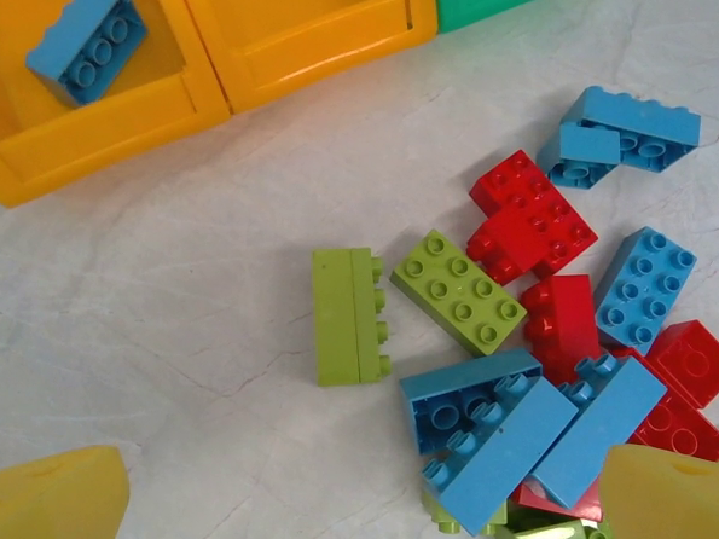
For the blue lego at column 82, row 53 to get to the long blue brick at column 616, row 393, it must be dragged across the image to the right.
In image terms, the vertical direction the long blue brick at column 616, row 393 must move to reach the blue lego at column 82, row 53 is up.
